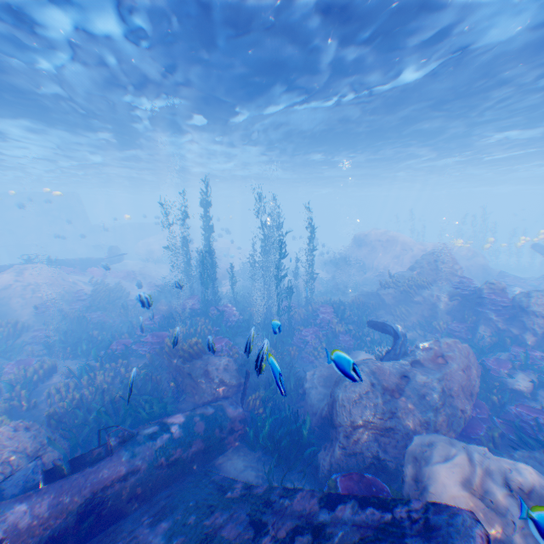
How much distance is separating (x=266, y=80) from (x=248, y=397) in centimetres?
1362

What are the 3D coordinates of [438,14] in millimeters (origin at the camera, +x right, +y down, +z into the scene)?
(5312, -8220, 8695)

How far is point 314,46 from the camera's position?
10.2 metres

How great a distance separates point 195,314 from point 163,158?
1909cm

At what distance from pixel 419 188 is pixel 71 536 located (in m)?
60.2

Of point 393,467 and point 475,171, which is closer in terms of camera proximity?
point 393,467

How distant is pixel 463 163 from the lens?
30.6 meters

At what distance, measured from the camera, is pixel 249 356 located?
1214 centimetres

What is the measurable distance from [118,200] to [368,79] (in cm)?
7259

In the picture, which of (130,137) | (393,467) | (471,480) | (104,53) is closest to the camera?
(471,480)

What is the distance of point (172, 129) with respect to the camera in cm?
1886

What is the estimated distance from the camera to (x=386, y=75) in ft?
40.0

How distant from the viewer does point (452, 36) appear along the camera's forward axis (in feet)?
31.8

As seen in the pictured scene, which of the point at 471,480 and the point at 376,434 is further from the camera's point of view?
the point at 376,434

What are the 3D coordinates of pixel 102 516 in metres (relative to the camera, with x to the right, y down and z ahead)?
(-3.20, 4.61, 5.13)

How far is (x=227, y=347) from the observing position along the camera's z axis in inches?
472

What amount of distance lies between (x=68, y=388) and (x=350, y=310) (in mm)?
13945

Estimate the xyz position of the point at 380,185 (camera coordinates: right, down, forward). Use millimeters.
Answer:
(19025, -15146, 47750)

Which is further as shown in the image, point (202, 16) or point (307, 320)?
point (307, 320)

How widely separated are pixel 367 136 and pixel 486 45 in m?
10.7

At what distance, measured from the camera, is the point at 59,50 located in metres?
10.3

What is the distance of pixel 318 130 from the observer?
19.3m

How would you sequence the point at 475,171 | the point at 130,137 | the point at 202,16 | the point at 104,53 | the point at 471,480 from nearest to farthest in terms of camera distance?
1. the point at 471,480
2. the point at 202,16
3. the point at 104,53
4. the point at 130,137
5. the point at 475,171
